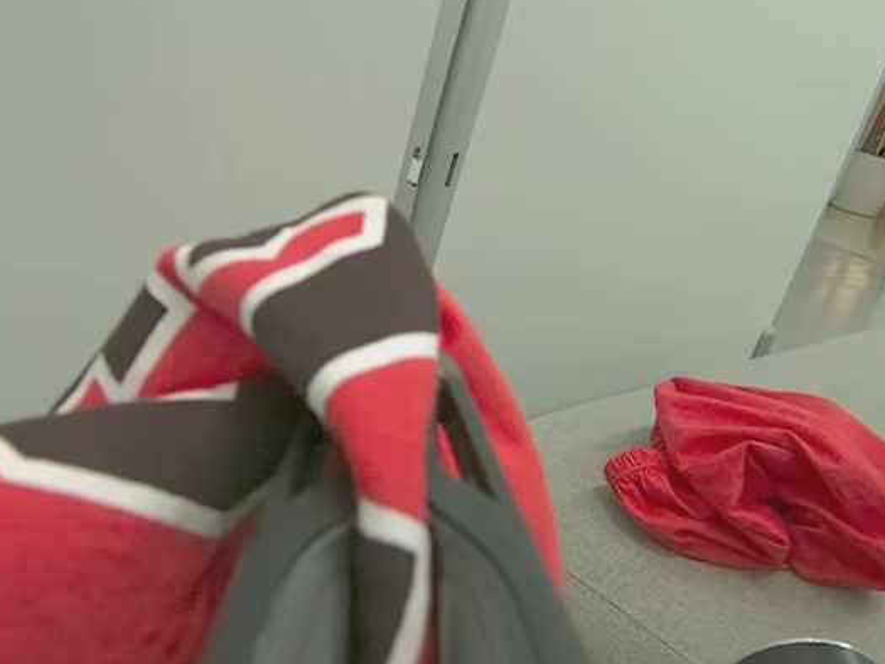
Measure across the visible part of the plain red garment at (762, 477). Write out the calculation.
Real size ≈ 11.2 cm
Endpoints: (745, 567), (779, 392)
Size in pixels = √((779 - 745)² + (567 - 392)²) = 178 px
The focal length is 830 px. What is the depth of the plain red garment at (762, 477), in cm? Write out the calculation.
Distance from the camera = focal length × real size / size in pixels = 830 × 11.2 / 178 = 52.2 cm
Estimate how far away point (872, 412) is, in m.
0.76
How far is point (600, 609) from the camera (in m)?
0.48
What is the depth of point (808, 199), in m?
1.33
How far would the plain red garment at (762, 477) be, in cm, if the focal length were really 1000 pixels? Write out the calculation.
Distance from the camera = focal length × real size / size in pixels = 1000 × 11.2 / 178 = 62.9 cm
